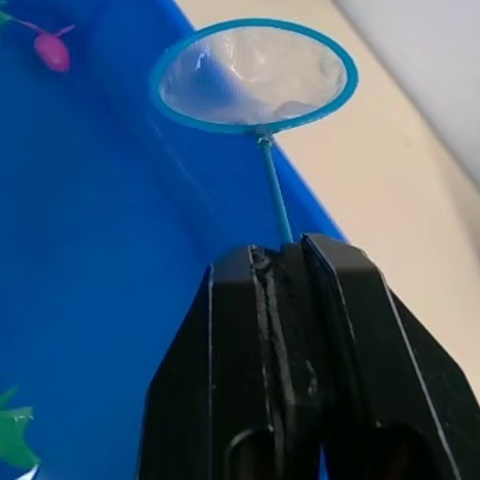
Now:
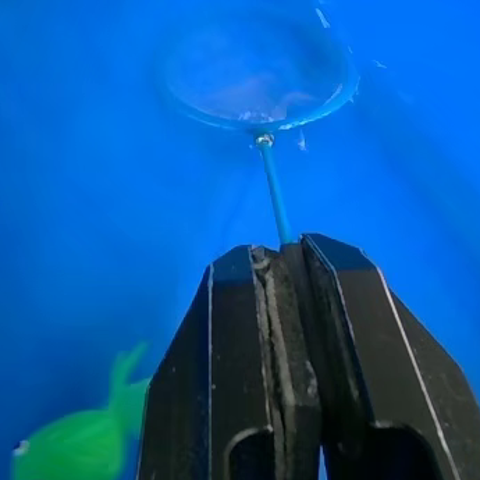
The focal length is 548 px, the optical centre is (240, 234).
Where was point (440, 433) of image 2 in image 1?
on the gripper
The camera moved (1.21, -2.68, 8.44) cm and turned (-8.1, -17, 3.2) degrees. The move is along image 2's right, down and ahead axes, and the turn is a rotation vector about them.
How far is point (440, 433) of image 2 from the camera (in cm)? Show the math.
Same point in image 1: it moves with the camera, so can't triangulate
Estimated depth: about 5.6 cm
